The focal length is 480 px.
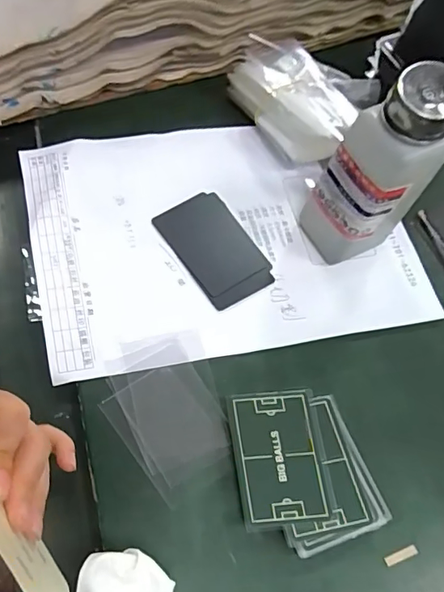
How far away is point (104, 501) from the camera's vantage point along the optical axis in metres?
0.286

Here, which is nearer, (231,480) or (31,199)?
(231,480)

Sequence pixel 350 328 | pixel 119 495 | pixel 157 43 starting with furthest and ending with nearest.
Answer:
pixel 157 43 → pixel 350 328 → pixel 119 495

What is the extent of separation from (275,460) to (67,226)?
0.233 metres

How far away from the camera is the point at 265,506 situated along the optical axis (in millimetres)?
289

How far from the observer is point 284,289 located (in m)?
0.391

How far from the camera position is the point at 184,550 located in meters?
0.279

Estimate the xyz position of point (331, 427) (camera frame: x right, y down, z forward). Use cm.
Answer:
(6.9, 8.9, 32.4)

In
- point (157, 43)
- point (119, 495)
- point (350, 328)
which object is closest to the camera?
point (119, 495)

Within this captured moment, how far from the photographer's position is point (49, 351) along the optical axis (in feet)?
1.069

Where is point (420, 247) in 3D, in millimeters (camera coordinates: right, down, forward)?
(151, -31, 432)

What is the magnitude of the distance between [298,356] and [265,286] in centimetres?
6.1

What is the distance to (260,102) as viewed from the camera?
1.496 feet

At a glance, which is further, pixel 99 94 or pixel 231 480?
pixel 99 94

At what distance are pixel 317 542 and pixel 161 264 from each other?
0.224m

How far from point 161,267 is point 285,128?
164 mm

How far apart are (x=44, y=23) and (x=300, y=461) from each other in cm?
37.1

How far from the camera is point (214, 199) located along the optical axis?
0.424 m

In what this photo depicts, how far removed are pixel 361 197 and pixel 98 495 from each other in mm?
261

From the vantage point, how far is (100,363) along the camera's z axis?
0.330m

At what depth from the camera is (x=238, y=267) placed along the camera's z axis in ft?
1.288

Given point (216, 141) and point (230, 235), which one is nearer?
point (230, 235)

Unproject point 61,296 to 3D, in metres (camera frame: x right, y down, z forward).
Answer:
(-0.119, 0.002, 0.345)
